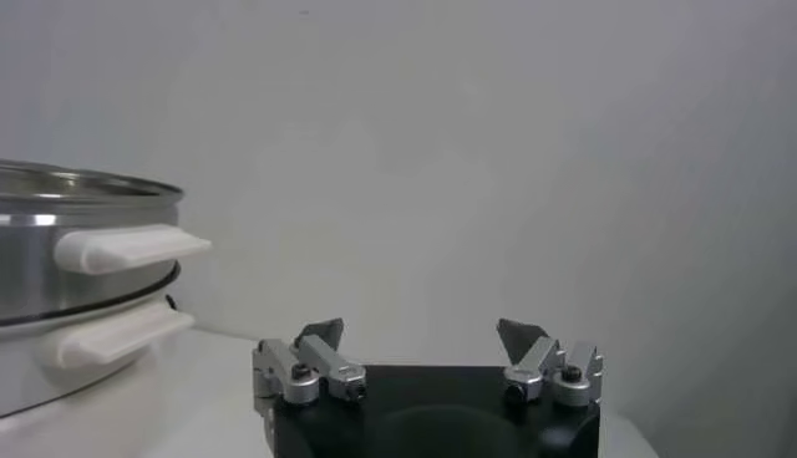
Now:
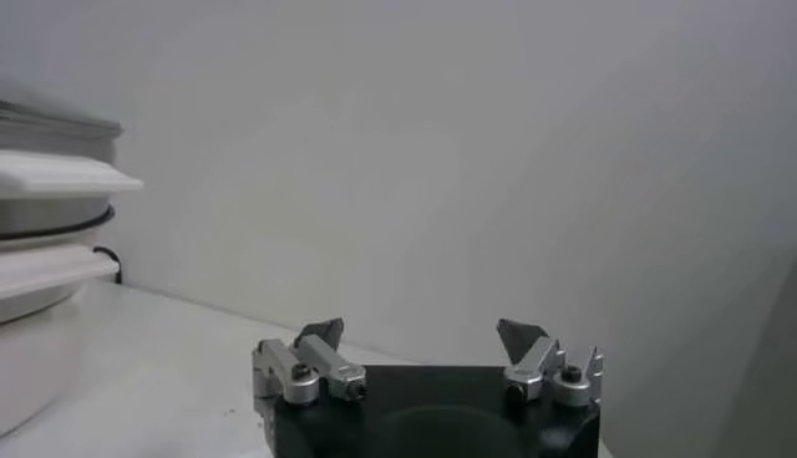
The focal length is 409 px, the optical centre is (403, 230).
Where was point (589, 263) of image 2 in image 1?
[627, 273]
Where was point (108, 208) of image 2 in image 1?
[175, 263]
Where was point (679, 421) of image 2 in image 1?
[736, 427]
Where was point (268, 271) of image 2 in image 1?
[313, 304]
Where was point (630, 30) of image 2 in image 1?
[647, 44]
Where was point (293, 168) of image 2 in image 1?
[329, 204]
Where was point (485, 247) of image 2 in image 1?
[521, 265]
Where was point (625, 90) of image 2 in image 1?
[648, 102]
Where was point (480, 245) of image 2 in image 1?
[516, 264]
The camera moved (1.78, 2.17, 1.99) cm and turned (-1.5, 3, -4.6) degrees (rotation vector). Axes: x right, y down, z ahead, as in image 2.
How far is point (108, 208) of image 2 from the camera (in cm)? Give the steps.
In image 1: (175, 263)
Lens distortion: small
Without the rotation = (175, 263) rotated by (1.5, -3, 4.6) degrees = (145, 233)
Shift in x = 145 - 108 = 37 px
Pixels from centre = 145 - 403 = -258 px
Depth = (focal length * move right - pixels from centre * move ahead) / shift = (409 * 1.78 - (-258) * 1.99) / 37 = (728.02 - (-513.42)) / 37 = 1241.44 / 37 = 33.6 cm
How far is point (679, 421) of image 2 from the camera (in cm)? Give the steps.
In image 1: (736, 427)
Lens distortion: small
Without the rotation = (736, 427) rotated by (1.5, -3, 4.6) degrees = (683, 431)
Shift in y = 431 - 421 = 10 px
Pixels from centre = 431 - 230 = 201 px
Depth = (focal length * move down - pixels from centre * move ahead) / shift = (409 * 2.17 - 201 * 1.99) / 10 = (887.53 - 399.99) / 10 = 487.54 / 10 = 48.8 cm
